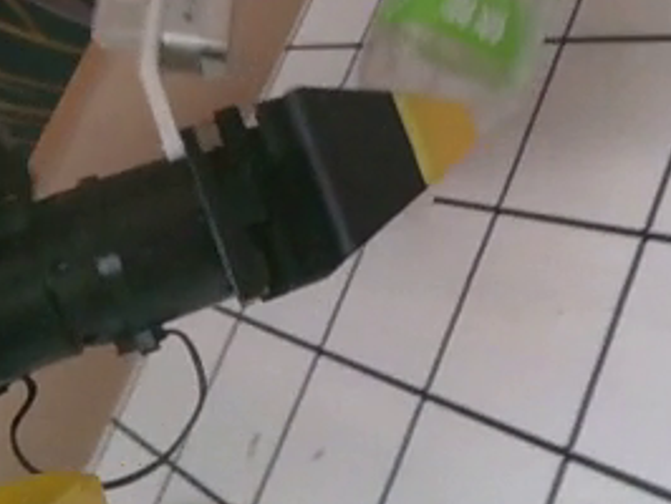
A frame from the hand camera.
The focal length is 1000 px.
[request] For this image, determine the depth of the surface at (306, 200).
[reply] 335 mm
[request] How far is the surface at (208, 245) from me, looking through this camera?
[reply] 342 mm
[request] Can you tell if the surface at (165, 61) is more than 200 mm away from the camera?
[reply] yes
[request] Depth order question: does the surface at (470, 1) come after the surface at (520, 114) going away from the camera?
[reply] no
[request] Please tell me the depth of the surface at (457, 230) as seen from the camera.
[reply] 527 mm
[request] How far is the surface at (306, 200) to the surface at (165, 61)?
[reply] 76 mm
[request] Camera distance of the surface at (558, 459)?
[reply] 421 mm
